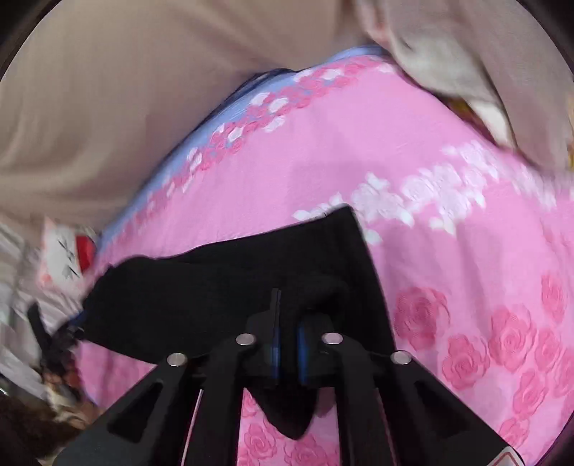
So which is further, the spot at pixel (x=147, y=108) or the spot at pixel (x=260, y=379)? -> The spot at pixel (x=147, y=108), it's more distant.
So which is further, the spot at pixel (x=332, y=408) or the spot at pixel (x=337, y=231)? -> The spot at pixel (x=337, y=231), it's more distant.
So which is further, the spot at pixel (x=343, y=273) or the spot at pixel (x=407, y=127)? -> The spot at pixel (x=407, y=127), it's more distant.
Tell me how far it is between the spot at pixel (x=332, y=408) and the spot at pixel (x=260, y=379). -> Straight line: 0.103 m.
Along the viewing direction, how far away is the spot at pixel (x=258, y=282)? -> Roughly 0.184 m from the viewpoint.
Using depth, how far is the spot at pixel (x=258, y=282) from the spot at pixel (x=343, y=273)? -> roughly 0.072 m
Tell me how far it is between the spot at pixel (x=407, y=127) and the spot at pixel (x=147, y=108). -> It comes to 0.434 m.
